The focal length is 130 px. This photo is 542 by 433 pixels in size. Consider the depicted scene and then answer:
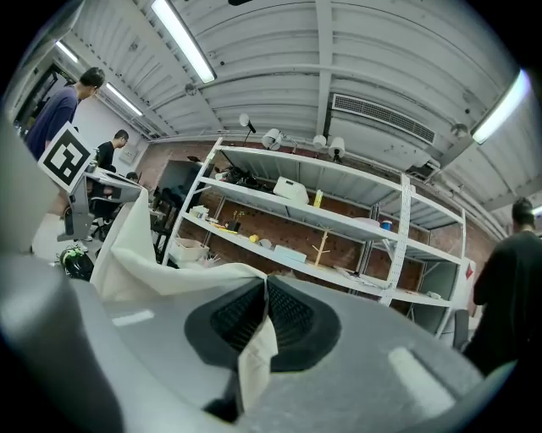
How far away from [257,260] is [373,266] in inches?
55.86

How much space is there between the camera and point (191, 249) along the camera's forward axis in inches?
42.52

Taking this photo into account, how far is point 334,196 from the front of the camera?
1.45 m

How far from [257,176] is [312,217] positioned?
1002 mm

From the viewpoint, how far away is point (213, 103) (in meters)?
1.73

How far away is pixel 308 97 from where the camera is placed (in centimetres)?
124.1

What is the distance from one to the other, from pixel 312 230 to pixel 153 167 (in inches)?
162.74

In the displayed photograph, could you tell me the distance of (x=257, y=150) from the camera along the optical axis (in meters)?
1.15

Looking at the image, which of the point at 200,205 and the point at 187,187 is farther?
the point at 200,205

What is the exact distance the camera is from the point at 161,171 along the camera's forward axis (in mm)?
2505

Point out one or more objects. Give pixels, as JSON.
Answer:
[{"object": "garment", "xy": [161, 275]}]

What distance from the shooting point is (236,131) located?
6.574 feet

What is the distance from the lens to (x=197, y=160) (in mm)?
1719

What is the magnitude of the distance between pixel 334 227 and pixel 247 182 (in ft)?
2.99

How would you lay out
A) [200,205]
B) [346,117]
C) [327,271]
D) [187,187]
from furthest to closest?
1. [200,205]
2. [187,187]
3. [346,117]
4. [327,271]

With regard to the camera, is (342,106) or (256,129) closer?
(342,106)

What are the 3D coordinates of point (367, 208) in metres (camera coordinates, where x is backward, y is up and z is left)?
(-1.319, 0.059, -1.207)

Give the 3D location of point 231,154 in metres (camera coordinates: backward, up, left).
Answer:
(-1.385, 0.690, 0.418)
